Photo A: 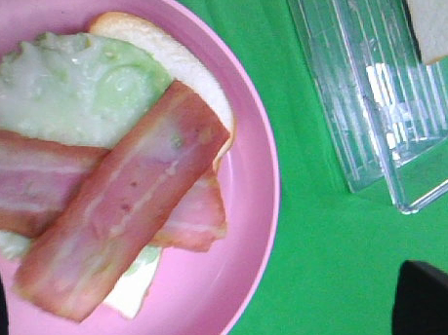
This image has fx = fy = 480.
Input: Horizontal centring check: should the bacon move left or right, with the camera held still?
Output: right
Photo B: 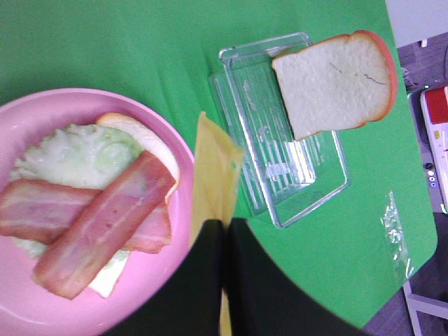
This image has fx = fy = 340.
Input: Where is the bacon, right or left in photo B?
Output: left
